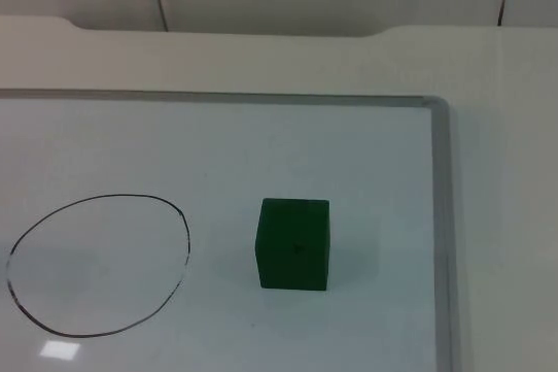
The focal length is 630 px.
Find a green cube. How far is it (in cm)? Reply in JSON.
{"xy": [293, 226], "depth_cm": 43.4}
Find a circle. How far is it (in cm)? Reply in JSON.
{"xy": [101, 263], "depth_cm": 49.2}
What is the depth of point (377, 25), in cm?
72.5
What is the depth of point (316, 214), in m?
0.440
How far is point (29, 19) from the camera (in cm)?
75.3
